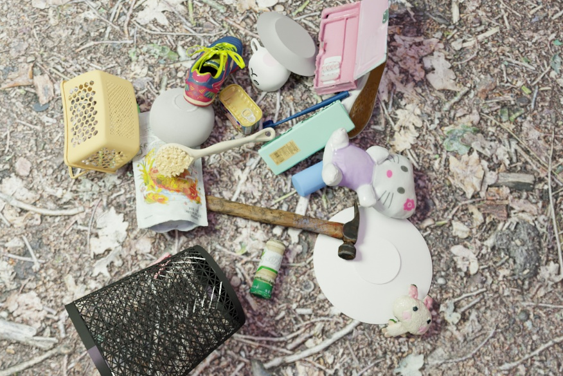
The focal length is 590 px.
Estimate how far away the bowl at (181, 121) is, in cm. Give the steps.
Edges: (149, 117), (214, 117)
Real size parallel to the image plane ~ 13.3 cm
Apparent size = 214 - 149 = 65 px
Depth = focal length * real size / apparent size = 590 * 13.3 / 65 = 120.7 cm
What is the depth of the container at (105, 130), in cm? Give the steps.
Edges: (100, 70), (100, 171)
Real size parallel to the image plane ~ 20.3 cm
Apparent size = 171 - 70 = 101 px
Depth = focal length * real size / apparent size = 590 * 20.3 / 101 = 118.6 cm
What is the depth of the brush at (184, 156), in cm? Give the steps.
Edges: (154, 157), (273, 139)
Real size parallel to the image plane ~ 23.6 cm
Apparent size = sqrt((273 - 154)**2 + (157 - 139)**2) = 120 px
Depth = focal length * real size / apparent size = 590 * 23.6 / 120 = 116.0 cm
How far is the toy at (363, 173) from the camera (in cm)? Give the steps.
Edges: (323, 153), (416, 196)
Real size parallel to the image plane ~ 19.7 cm
Apparent size = sqrt((416 - 323)**2 + (196 - 153)**2) = 102 px
Depth = focal length * real size / apparent size = 590 * 19.7 / 102 = 114.0 cm
